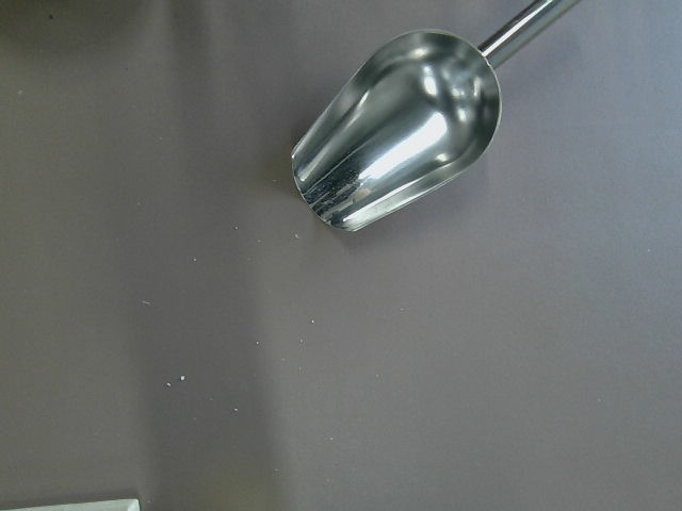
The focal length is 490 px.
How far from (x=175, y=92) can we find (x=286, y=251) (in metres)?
0.139

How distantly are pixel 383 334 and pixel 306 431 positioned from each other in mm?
90

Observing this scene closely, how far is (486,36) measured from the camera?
35.6 cm

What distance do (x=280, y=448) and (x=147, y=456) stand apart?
97 millimetres

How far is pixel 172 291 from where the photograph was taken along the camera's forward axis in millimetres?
355

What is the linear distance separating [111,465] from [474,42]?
1.329 feet

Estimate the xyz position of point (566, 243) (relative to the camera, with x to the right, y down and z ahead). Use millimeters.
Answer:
(163, -8, 360)

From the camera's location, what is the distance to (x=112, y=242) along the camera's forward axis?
35.4cm

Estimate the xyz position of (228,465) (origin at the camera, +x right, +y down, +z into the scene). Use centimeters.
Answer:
(-8.3, 15.4, 35.8)

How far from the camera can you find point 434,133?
1.088 feet

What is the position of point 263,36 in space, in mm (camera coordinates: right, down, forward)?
(-56, -156, 353)

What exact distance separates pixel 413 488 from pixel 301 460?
0.085 metres

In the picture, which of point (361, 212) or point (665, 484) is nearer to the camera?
point (361, 212)

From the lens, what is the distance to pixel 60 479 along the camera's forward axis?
1.168 ft

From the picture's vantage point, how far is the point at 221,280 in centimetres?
35.6

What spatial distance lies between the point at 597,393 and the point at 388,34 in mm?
303

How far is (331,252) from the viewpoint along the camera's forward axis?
0.357 m

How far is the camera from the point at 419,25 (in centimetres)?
35.6

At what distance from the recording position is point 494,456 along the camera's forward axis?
14.24 inches
